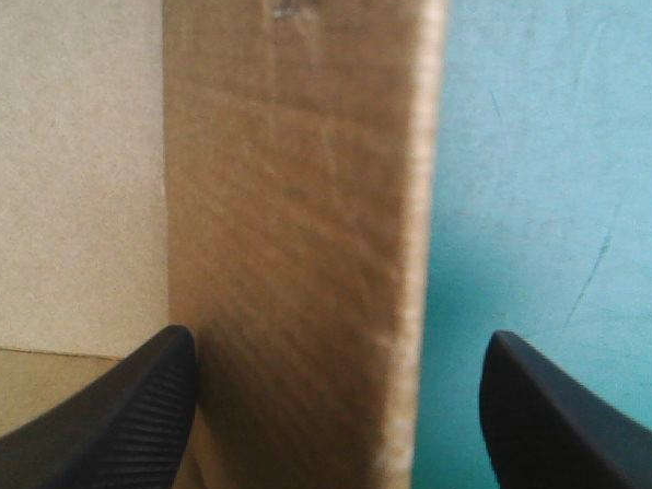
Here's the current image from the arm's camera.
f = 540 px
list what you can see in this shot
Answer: Brown cardboard, a scuffed teal surface and two dark gripper fingers.
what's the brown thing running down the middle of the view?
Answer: It looks like a cardboard flap or the side of a cardboard box.
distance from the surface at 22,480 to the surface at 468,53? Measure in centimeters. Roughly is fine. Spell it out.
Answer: Fifteen centimetres.
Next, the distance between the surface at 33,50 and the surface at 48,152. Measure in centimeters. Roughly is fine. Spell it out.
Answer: Three centimetres.
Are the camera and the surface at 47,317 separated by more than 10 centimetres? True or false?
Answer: True.
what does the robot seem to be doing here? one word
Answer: Grasping
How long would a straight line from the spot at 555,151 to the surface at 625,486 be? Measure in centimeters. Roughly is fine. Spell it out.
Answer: Twelve centimetres.
